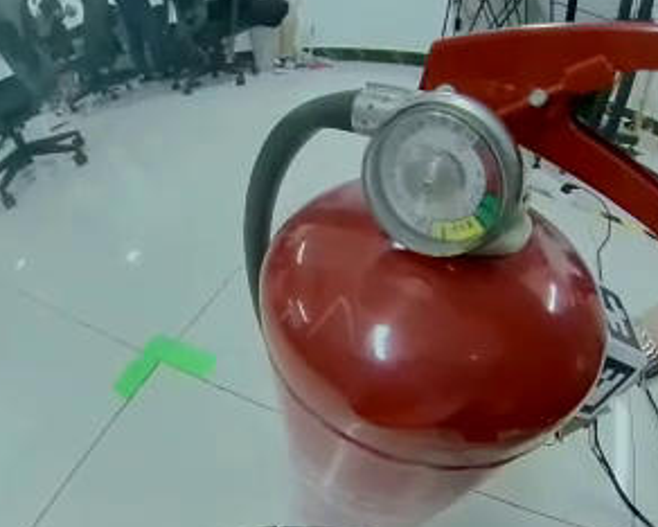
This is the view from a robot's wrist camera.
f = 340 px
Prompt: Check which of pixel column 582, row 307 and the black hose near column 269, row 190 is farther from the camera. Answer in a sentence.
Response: I'd go with the black hose near column 269, row 190.

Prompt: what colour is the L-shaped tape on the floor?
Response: Bright green

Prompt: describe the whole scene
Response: A red fire extinguisher fills the middle and right of the view, with its dial, lever and dark hose at the top. The floor is pale shiny tile with an L of green tape on the left. Wheeled office chairs are in the background at upper left, and loose cables and a black-and-white patterned object are on the right.

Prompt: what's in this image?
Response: A close-up from above of a fire extinguisher with a round gauge and a hose, standing on a glossy tiled floor.

